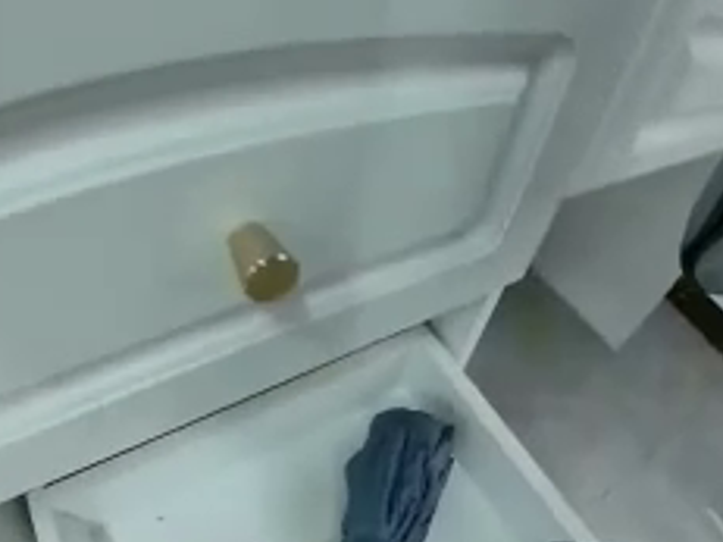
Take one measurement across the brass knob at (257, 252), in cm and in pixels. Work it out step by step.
True size ≈ 2.9 cm
Edges: (243, 223), (281, 299)
Apparent size = √((281 - 243)² + (299 - 223)²) = 85 px
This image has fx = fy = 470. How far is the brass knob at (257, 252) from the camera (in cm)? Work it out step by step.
Distance from the camera = focal length · true size / apparent size = 470 · 2.9 / 85 = 16.0 cm
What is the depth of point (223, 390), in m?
0.225
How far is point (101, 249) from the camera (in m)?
0.131
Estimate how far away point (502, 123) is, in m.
0.193
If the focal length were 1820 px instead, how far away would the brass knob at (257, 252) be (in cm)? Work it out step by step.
Distance from the camera = focal length · true size / apparent size = 1820 · 2.9 / 85 = 62.1 cm
